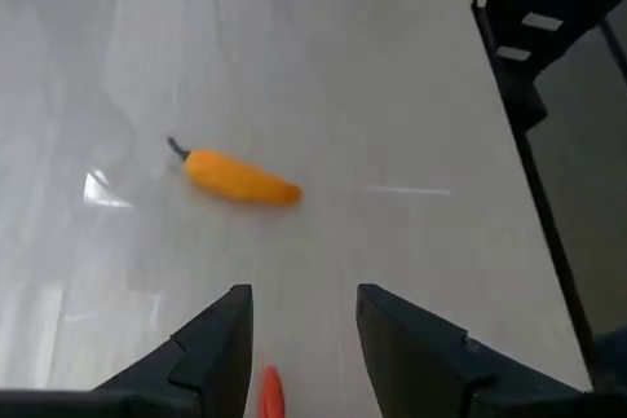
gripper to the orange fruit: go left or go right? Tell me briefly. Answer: Left!
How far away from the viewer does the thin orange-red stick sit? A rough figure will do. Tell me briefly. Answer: 16 cm from the camera.
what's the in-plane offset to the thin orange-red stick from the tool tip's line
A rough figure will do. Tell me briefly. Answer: Needs 1 cm left and 6 cm down to point at the thin orange-red stick.
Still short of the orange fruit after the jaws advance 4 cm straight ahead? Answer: Yes.
